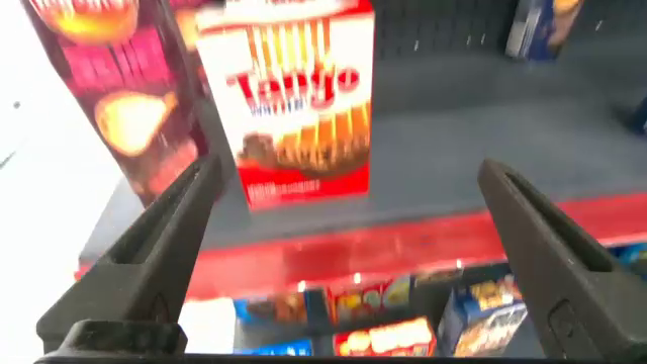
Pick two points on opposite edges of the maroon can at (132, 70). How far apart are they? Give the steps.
Actual size ≈ 6.8 cm
Endpoints: (81, 105), (177, 42)
Size in pixels = √((177 - 81)² + (105 - 42)²) = 115 px
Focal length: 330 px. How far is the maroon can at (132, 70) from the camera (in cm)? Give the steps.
Depth = focal length · actual size / size in pixels = 330 · 6.8 / 115 = 19.5 cm
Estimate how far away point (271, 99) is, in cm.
19.6
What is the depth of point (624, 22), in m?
0.489
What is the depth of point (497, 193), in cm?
11.1
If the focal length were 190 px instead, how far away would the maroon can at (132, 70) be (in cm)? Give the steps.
Depth = focal length · actual size / size in pixels = 190 · 6.8 / 115 = 11.2 cm
